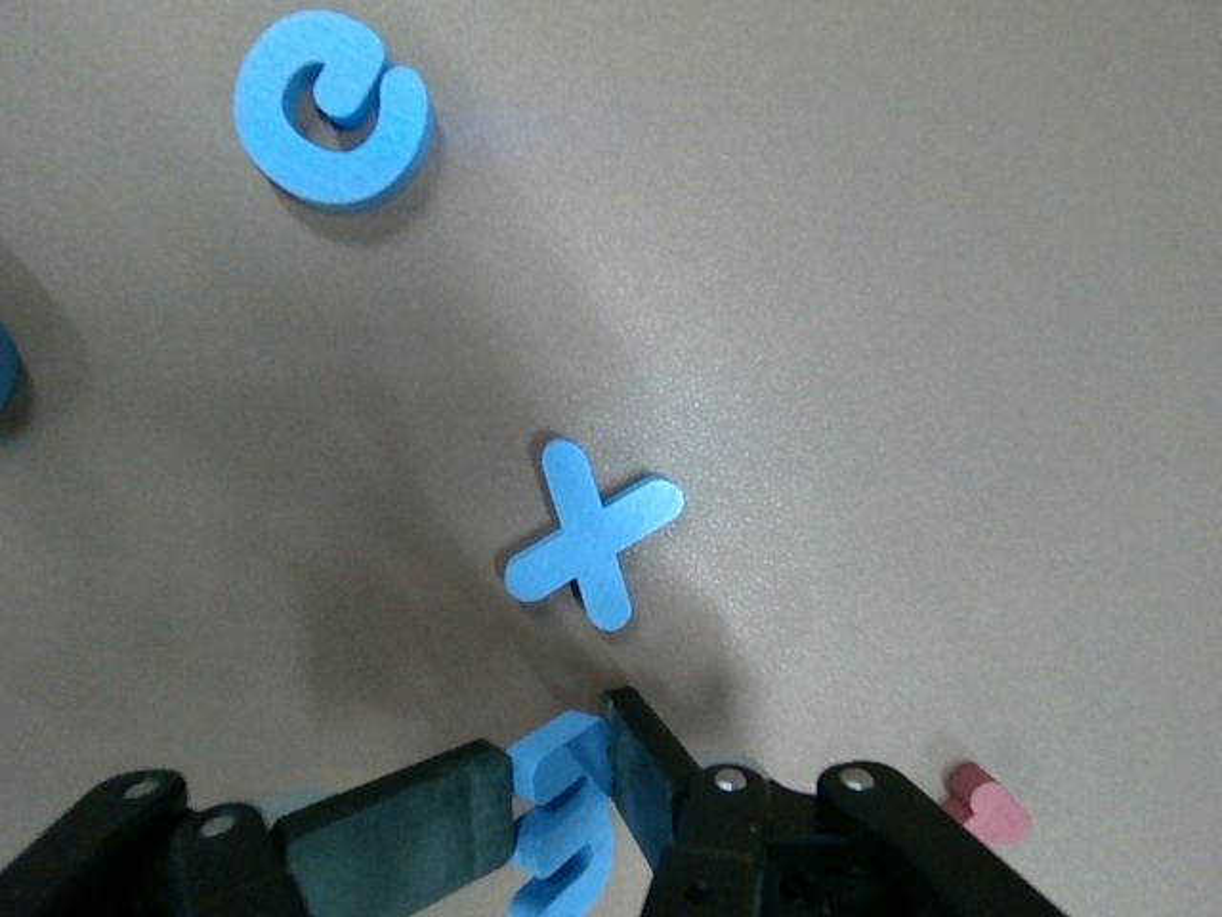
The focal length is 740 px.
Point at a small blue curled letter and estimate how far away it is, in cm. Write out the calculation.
Position in the image: (325, 52)
Opposite edges: (266, 177), (386, 56)
Apparent span = √((386 - 266)² + (177 - 56)²) = 170 px
Real span ≈ 2.9 cm
Depth = focal length · real span / apparent span = 740 · 2.9 / 170 = 12.6 cm
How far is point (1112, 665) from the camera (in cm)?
16.4
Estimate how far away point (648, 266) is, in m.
0.14
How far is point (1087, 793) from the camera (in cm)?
16.6
